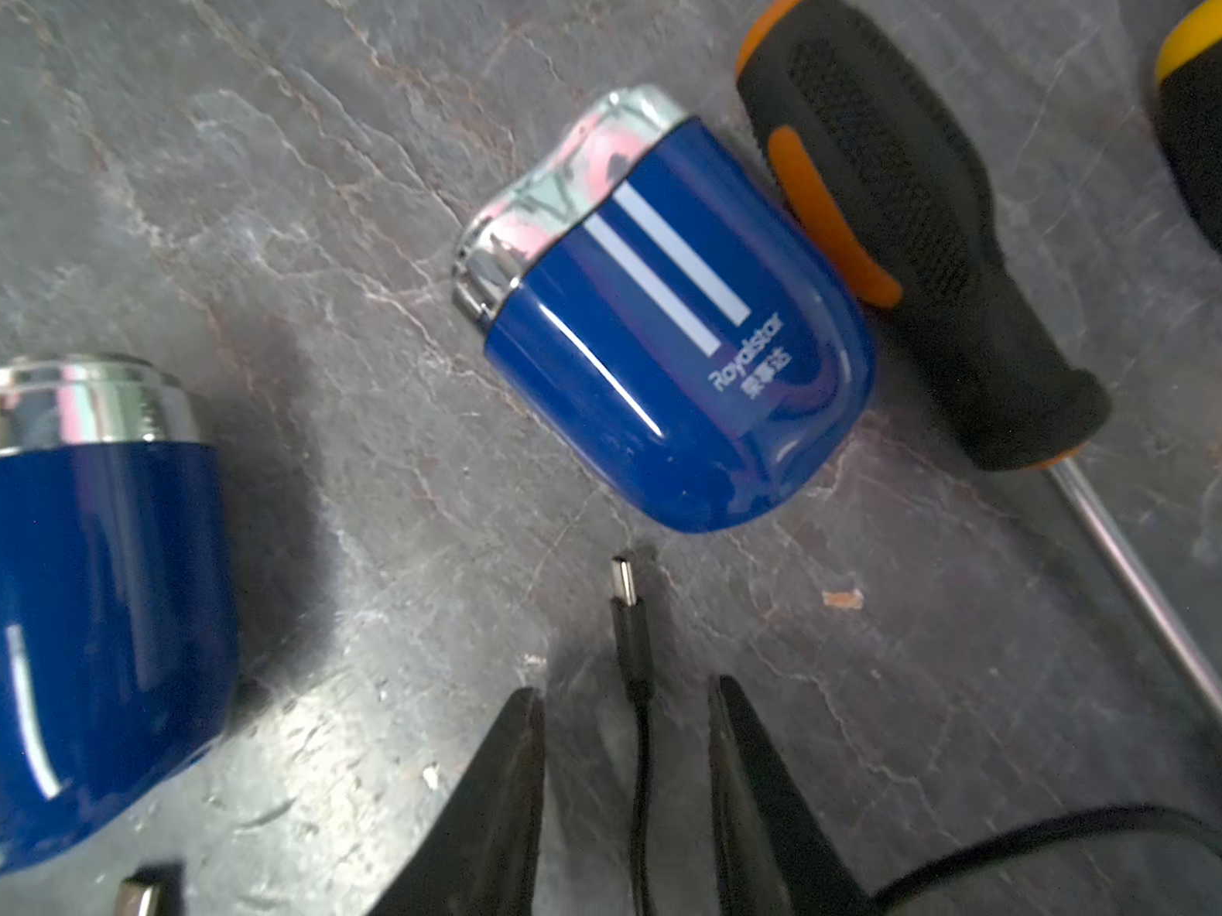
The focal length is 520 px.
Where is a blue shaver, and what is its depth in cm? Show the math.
Pixel: (671, 324)
Opposite edges: (528, 172), (813, 473)
Apparent span = sqrt((813 - 528)^2 + (473 - 172)^2) = 415 px
True span: about 6.7 cm
Distance from the camera = focal length * true span / apparent span = 520 * 6.7 / 415 = 8.4 cm
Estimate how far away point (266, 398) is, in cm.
10.8
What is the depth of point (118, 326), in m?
0.108
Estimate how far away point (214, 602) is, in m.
0.090
